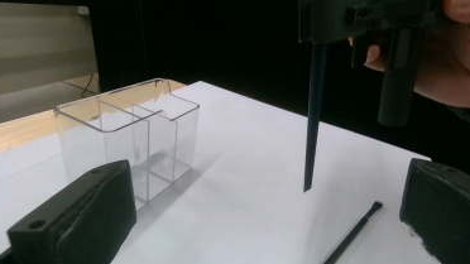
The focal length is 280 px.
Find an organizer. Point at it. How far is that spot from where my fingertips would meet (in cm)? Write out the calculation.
Where the fingertips would meet: pixel (263, 169), depth ≈ 11.4 cm
Organizer: pixel (133, 123), depth ≈ 21.6 cm
Forward = object depth - fingertip depth = 21.6 - 11.4 = 10.2 cm
Right of the fingertips ≈ -9.4 cm
Down from the fingertips ≈ -3.0 cm
Distance = √(forward² + right² + down²) = √(10.2² + (-9.4)² + (-3.0)²) = 14.2 cm
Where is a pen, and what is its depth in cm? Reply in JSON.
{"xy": [330, 262], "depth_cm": 25.6}
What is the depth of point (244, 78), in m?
0.966
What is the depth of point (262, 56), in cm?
89.8
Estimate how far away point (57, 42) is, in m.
1.392
